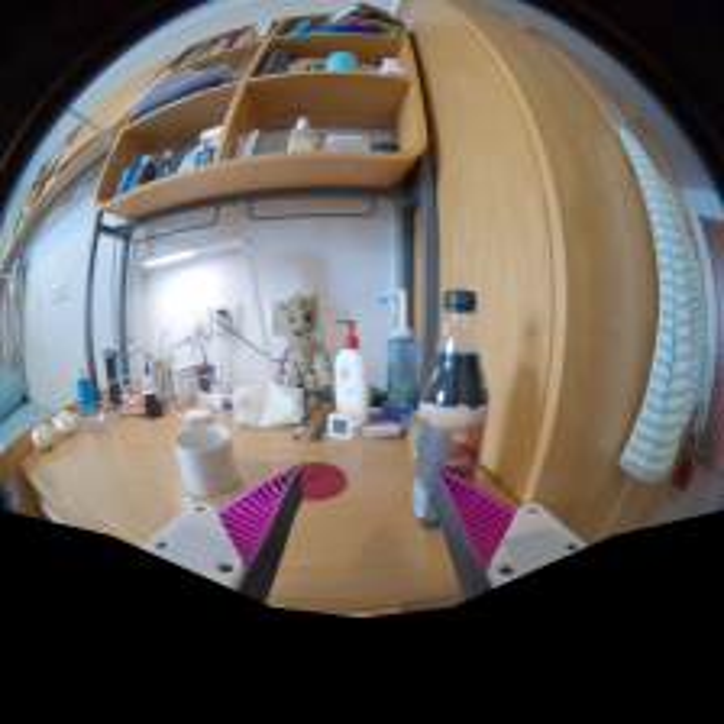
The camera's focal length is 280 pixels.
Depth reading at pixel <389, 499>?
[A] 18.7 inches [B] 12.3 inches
[B]

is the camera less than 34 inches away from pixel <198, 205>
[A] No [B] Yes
[B]

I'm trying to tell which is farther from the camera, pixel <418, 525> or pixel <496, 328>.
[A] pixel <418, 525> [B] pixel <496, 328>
[B]

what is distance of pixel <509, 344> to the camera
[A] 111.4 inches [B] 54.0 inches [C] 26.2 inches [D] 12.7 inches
[D]

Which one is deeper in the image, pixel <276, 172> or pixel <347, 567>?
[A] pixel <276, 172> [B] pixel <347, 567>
[A]

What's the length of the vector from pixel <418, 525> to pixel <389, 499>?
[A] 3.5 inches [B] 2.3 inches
[B]

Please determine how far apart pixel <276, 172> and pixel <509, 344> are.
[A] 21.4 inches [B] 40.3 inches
[A]

